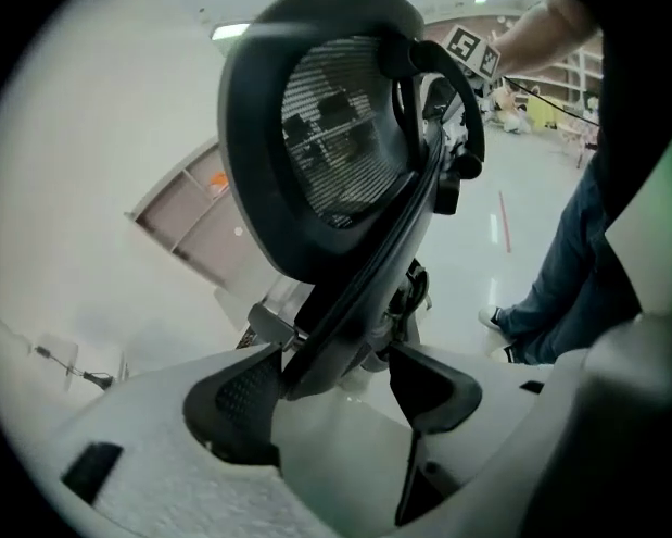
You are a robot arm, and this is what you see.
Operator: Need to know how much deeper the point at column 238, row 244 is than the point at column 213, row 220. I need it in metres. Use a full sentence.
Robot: The range offset of the point at column 238, row 244 beyond the point at column 213, row 220 is 0.14 metres.
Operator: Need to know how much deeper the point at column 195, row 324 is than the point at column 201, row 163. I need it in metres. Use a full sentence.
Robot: The range offset of the point at column 195, row 324 beyond the point at column 201, row 163 is 0.13 metres.
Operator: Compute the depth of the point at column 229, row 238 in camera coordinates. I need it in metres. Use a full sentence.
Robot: The point at column 229, row 238 is at a depth of 0.83 metres.
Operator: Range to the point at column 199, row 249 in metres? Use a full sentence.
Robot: From where the picture was taken, the point at column 199, row 249 is about 0.71 metres away.
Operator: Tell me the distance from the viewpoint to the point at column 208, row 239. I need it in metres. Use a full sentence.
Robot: The point at column 208, row 239 has a depth from the camera of 0.74 metres.
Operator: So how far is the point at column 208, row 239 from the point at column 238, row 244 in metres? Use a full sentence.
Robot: Between the point at column 208, row 239 and the point at column 238, row 244, the distance is 0.17 metres.
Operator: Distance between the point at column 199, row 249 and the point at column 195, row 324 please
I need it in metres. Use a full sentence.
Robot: Going straight from the point at column 199, row 249 to the point at column 195, row 324 covers 0.42 metres.
